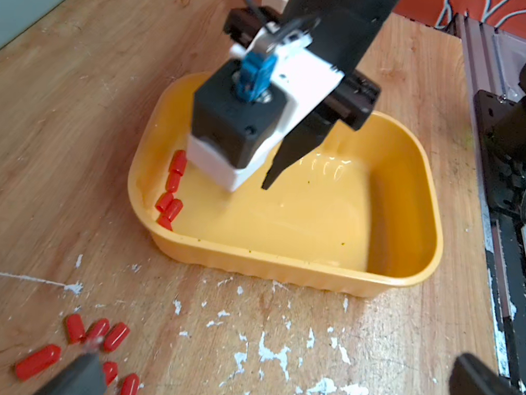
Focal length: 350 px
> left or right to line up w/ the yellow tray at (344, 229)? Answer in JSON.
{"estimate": "right"}
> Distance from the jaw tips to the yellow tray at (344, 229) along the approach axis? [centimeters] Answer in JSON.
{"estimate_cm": 21.7}
